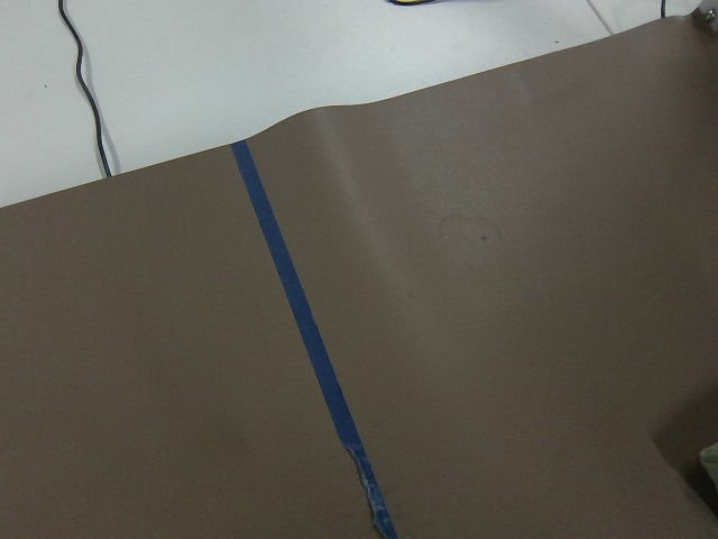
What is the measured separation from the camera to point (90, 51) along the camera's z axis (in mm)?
479

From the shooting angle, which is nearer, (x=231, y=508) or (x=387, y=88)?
(x=231, y=508)

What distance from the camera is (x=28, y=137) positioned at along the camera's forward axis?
44.0cm

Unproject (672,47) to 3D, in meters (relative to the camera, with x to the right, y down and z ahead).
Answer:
(0.237, -0.170, 0.392)

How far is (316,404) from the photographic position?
28.0cm

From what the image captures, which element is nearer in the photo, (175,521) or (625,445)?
(175,521)

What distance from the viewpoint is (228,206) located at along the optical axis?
318 millimetres

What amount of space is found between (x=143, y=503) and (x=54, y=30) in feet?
1.460

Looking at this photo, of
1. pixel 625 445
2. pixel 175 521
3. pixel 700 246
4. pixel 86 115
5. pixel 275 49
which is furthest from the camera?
pixel 275 49

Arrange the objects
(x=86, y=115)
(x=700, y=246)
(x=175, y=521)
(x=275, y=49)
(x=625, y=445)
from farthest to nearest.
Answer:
(x=275, y=49)
(x=86, y=115)
(x=700, y=246)
(x=625, y=445)
(x=175, y=521)

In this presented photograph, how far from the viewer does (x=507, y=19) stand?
0.535 m

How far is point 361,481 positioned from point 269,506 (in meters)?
0.048

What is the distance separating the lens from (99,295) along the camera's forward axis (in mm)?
292

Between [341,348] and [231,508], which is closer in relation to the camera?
[231,508]

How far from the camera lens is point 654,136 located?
14.25 inches

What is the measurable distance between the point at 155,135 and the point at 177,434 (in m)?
0.283

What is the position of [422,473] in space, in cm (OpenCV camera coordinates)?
(3.3, 10.4, 27.1)

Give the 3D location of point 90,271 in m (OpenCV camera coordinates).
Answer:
(-0.153, -0.001, 0.297)

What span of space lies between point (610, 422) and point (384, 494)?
131 mm

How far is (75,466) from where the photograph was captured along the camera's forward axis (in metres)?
0.261

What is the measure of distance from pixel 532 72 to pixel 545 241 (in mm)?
134

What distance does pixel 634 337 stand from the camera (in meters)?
0.307
